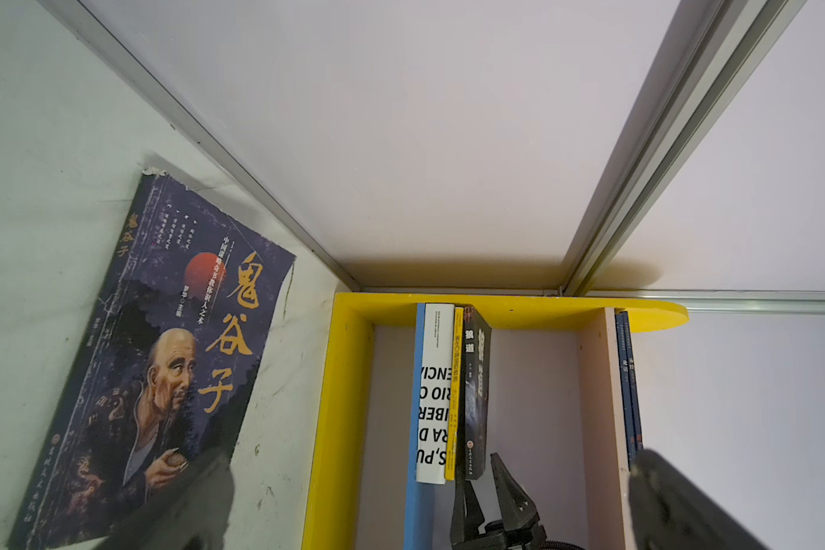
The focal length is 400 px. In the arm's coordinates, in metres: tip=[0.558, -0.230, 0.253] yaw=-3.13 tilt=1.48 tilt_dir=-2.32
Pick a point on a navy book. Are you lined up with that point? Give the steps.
Navy book: pixel (165, 367)
Where the gripper would land if lowered vertically: left of the picture
Gap right in the picture ≈ 0.169 m
Gap up in the picture ≈ 0.036 m
Picture right, in the arm's axes = (cos(yaw), sin(yaw)) = (cos(-3.13), sin(-3.13)) = (-1.000, -0.012)
Picture up, in the arm's axes = (-sin(yaw), cos(yaw)) = (0.012, -1.000)
Move = gap right × picture right + gap up × picture up = 0.169 × (-1.000, -0.012) + 0.036 × (0.012, -1.000) = (-0.169, -0.038) m
New position = tip + move = (0.558, -0.230) + (-0.169, -0.038) = (0.389, -0.268) m
Length of the move = √((-0.169)² + (-0.038)²) = 0.173 m
Lined up (within 0.02 m)? 0.173 ≥ 0.02, so no
